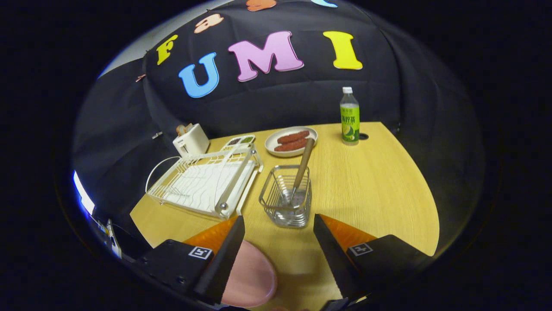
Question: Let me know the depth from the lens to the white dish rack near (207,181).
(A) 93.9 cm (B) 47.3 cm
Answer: B

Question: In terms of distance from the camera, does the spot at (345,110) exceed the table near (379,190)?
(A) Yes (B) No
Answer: A

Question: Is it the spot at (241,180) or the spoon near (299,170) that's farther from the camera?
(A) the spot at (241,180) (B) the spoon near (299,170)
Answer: A

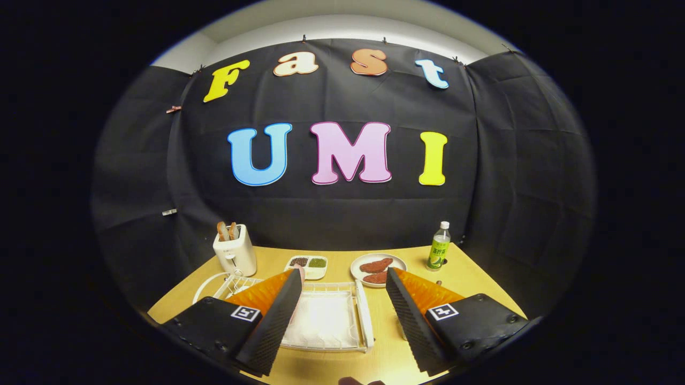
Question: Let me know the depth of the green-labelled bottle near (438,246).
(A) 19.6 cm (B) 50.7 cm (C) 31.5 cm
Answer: B

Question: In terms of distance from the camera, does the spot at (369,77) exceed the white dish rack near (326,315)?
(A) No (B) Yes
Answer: B

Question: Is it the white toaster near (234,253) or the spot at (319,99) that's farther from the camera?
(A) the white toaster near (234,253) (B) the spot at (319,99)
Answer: B

